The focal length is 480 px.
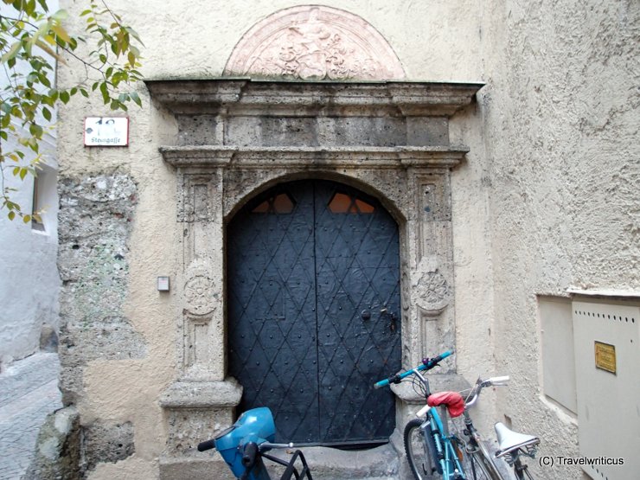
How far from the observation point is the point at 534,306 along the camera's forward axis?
2.95m

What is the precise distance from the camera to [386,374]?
3693mm

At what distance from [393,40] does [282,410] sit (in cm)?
298

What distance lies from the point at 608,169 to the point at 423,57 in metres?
1.93

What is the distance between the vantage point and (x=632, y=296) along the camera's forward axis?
6.38 ft

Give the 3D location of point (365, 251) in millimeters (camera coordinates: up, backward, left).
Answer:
(-89, -3744, -358)

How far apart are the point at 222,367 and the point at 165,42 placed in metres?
2.44

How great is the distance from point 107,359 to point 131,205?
111cm

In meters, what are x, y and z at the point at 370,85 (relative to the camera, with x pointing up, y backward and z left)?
(1.15, -3.52, -0.37)

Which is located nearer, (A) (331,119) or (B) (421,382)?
(B) (421,382)

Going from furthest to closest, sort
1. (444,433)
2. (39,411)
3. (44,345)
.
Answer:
(44,345)
(39,411)
(444,433)

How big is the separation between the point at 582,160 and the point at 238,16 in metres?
2.64

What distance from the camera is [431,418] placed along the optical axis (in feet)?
9.18

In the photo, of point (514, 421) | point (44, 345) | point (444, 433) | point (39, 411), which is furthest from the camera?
point (44, 345)

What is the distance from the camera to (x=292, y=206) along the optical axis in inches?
148

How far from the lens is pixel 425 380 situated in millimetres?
2898

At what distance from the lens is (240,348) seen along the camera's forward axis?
3633 millimetres

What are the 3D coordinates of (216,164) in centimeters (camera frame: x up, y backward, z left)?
(55, -345, 75)

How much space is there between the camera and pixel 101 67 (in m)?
3.48

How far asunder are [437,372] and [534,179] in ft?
5.06

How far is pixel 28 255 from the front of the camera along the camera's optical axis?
7.39m

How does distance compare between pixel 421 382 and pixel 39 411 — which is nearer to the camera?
pixel 421 382

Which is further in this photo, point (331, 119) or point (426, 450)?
point (331, 119)
